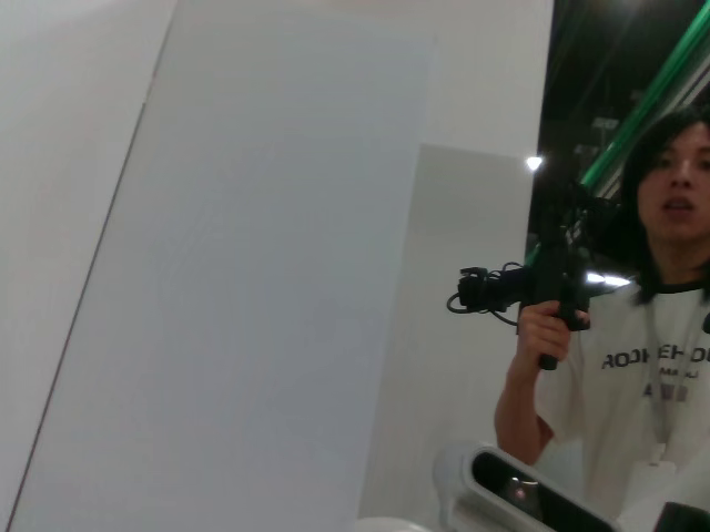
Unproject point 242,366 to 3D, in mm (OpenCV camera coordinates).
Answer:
(-130, 120, 833)

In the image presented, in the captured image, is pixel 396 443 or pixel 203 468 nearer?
pixel 203 468

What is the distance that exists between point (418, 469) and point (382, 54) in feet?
3.70

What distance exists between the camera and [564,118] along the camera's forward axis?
649.1cm

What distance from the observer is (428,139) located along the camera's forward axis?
227.9 cm

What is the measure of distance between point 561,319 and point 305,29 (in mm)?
607

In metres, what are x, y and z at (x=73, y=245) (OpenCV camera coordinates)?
(-0.326, -0.028, 0.811)

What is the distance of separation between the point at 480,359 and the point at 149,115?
123.7 centimetres

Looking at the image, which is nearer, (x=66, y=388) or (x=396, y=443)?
(x=66, y=388)

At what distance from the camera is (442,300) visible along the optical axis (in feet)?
6.42

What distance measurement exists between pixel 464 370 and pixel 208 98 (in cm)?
116.8

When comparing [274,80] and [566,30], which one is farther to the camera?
[566,30]

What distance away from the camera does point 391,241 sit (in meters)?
0.92

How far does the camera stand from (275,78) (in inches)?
39.33

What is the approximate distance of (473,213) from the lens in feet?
6.88

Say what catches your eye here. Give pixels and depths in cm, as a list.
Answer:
- person (655, 334): 122.5 cm

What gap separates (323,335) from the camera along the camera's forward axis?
2.819 feet

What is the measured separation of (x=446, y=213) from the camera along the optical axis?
6.841ft
